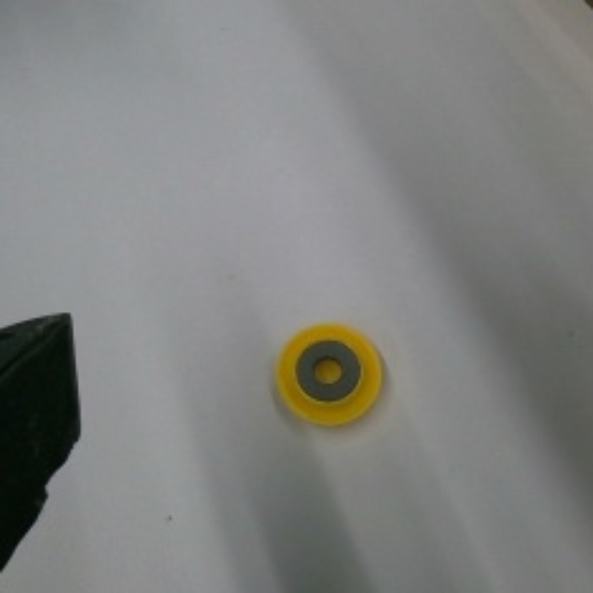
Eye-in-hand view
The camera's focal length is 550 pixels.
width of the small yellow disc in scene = 2.9 centimeters
